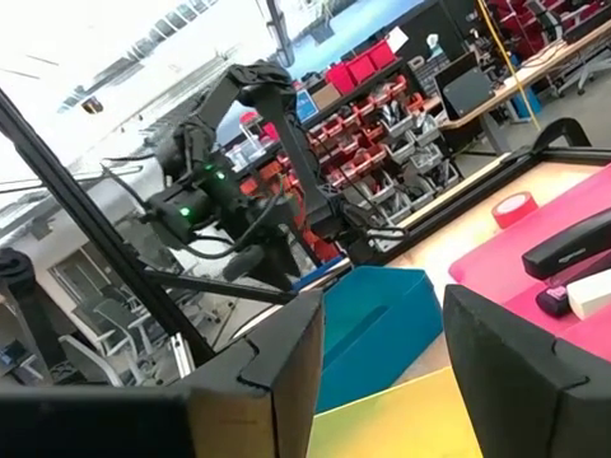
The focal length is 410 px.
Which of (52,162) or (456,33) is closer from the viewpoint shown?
(52,162)

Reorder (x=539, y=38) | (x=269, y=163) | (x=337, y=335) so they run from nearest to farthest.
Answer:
1. (x=337, y=335)
2. (x=269, y=163)
3. (x=539, y=38)

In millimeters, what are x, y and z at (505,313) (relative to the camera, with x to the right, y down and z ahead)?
(42, 18, 82)

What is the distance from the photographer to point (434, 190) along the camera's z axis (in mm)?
2388

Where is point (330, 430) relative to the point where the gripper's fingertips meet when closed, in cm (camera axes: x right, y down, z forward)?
(0.0, 14.1, 21.8)

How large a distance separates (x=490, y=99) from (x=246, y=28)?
2896mm

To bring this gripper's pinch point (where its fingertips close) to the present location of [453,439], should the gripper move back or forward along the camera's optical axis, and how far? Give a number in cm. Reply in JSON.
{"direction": "forward", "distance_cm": 18.4}

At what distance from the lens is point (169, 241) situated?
0.539 metres

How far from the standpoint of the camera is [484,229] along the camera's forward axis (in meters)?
0.612

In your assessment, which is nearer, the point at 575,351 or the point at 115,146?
the point at 575,351

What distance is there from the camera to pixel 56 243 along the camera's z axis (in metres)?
4.326

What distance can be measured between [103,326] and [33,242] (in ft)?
4.085

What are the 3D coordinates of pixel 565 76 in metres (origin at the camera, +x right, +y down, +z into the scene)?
(2.845, -1.667, 4.256)

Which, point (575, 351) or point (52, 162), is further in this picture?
point (52, 162)

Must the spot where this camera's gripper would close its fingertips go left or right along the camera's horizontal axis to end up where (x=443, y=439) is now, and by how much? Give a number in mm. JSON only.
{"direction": "right", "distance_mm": 81}

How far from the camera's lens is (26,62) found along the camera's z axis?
131.78 inches

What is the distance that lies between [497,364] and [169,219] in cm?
49.5

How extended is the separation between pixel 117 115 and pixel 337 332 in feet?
13.979

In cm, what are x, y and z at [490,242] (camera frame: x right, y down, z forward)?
(19.2, 1.4, 41.1)

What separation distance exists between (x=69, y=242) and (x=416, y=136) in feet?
12.000

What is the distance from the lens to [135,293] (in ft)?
2.491

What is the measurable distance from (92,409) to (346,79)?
8.297ft

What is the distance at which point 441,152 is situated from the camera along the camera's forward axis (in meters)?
2.400

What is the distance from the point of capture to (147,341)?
3.761 metres

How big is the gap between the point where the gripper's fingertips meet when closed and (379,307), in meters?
0.511

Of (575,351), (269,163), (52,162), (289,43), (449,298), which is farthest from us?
(289,43)

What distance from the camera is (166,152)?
565 mm
